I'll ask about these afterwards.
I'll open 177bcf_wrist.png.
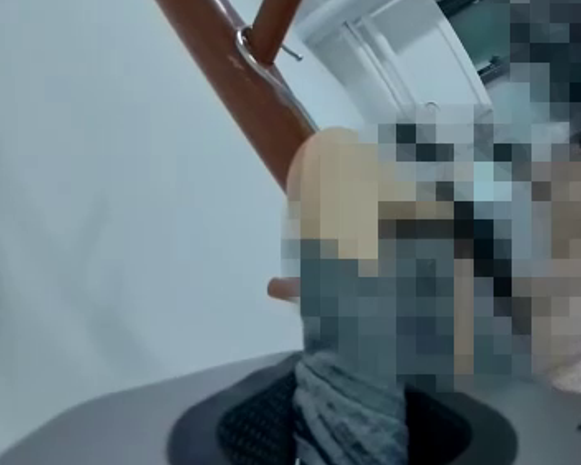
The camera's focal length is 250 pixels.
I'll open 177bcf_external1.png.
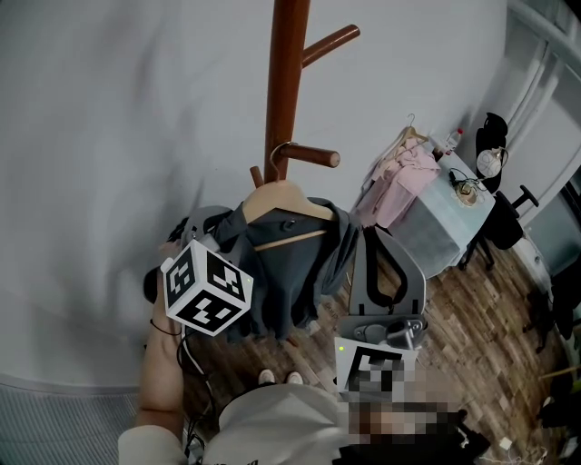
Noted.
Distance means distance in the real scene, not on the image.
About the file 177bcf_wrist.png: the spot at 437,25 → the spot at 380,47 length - 0.46 m
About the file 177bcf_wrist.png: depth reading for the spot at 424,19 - 1.23 m
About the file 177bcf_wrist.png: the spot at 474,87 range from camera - 1.34 m
